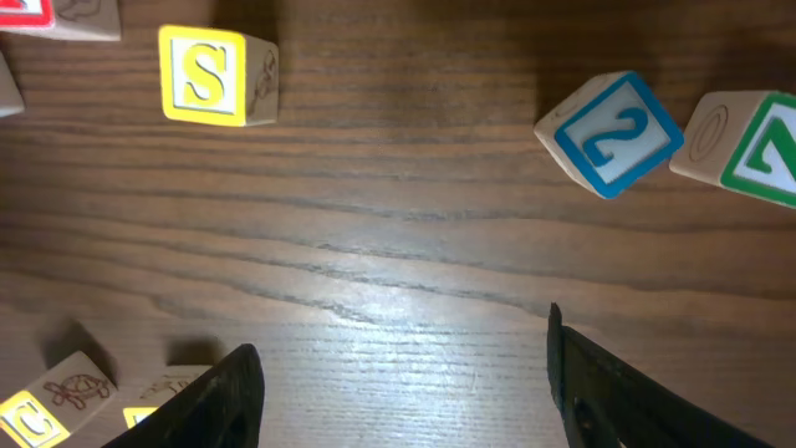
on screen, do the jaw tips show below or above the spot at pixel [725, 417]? above
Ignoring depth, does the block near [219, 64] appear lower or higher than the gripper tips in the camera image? higher
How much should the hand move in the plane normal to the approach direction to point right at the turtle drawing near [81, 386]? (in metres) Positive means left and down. [0.159, 0.088]
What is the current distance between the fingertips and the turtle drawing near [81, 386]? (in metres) 0.197
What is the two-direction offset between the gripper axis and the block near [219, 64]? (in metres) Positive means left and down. [0.057, -0.064]
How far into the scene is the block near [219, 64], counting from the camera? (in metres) 0.131
